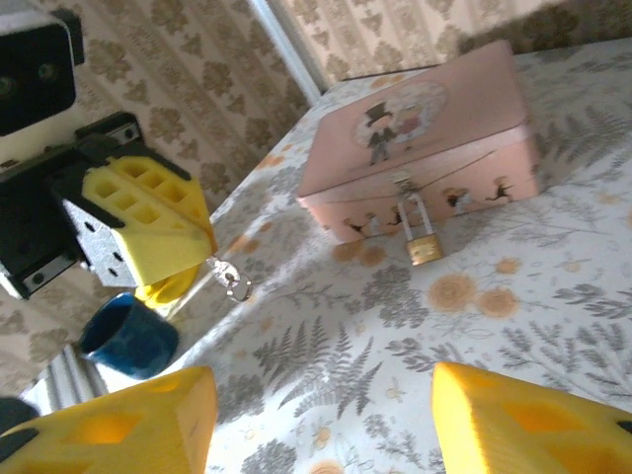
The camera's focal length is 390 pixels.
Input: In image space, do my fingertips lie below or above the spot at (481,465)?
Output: Above
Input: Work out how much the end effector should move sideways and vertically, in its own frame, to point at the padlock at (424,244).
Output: Right by 4.1 inches, down by 3.7 inches
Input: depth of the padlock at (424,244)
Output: 14.8 inches
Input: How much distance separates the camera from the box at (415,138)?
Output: 15.3 inches
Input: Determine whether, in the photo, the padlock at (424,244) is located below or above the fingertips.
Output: Above
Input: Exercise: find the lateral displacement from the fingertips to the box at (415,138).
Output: Right by 3.9 inches
